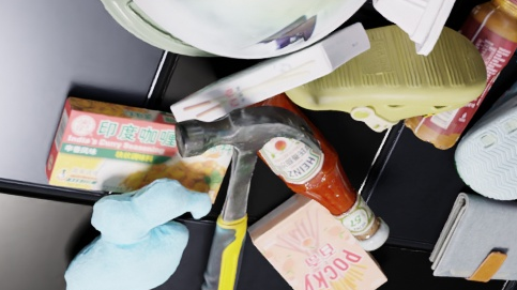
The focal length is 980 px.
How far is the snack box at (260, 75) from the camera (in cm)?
82.8
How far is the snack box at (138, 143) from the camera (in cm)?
88.6
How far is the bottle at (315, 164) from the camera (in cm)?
93.7
